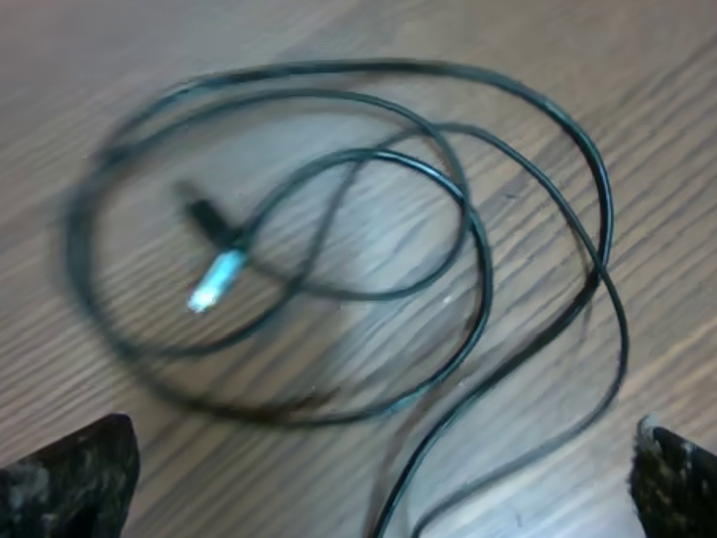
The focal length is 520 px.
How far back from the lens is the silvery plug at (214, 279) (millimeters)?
The silvery plug at (214, 279) sits about 226 mm away.
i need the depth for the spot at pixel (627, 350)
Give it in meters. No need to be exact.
The camera is 0.24 m from the spot at pixel (627, 350).
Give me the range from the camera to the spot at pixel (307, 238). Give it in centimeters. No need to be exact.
23 cm or so.
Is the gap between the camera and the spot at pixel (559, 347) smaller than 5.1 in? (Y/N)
N
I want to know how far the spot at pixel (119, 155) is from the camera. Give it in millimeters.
I'd say 225 mm.
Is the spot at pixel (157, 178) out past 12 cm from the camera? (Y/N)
Y
